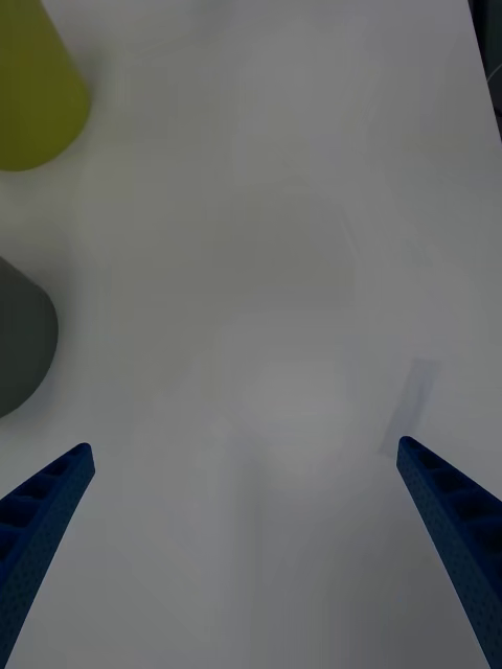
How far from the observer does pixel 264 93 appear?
0.46 meters

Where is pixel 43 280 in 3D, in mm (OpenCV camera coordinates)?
(-223, -61, 443)

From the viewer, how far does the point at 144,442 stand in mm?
365

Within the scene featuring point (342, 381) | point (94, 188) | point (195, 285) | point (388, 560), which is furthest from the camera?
point (94, 188)

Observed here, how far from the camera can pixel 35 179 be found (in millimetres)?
490

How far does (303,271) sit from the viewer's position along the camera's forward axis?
0.38m

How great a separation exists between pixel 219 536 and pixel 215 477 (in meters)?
0.04

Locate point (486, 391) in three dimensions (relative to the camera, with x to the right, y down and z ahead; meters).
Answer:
(0.185, 0.043, 0.318)

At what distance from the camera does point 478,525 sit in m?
0.10

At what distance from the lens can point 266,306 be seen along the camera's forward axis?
381 millimetres

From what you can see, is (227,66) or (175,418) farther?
(227,66)

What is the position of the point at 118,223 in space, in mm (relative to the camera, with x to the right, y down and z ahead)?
(-142, -123, 445)

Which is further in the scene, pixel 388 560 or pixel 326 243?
pixel 326 243

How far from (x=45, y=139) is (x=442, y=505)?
533 millimetres

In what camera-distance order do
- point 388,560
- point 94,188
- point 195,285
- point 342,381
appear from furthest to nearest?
point 94,188 → point 195,285 → point 342,381 → point 388,560

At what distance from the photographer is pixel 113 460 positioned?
1.201 feet

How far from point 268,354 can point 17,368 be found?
0.728 ft

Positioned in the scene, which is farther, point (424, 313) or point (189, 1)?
point (189, 1)

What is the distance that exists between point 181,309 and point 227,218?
0.348ft

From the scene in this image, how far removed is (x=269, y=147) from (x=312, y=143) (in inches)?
1.78

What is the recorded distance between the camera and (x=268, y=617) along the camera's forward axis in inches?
11.71

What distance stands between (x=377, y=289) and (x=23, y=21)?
409mm

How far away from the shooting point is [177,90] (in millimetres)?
486
